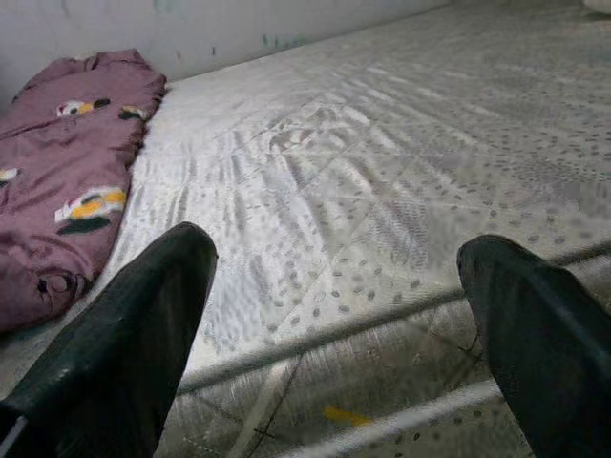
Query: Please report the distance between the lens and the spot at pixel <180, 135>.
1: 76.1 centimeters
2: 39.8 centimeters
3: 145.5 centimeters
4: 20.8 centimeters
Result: 1
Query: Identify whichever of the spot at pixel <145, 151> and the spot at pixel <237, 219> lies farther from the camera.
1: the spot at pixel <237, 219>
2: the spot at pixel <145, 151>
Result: 2
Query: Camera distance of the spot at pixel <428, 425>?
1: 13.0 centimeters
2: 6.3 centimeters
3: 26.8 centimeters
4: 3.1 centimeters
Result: 3
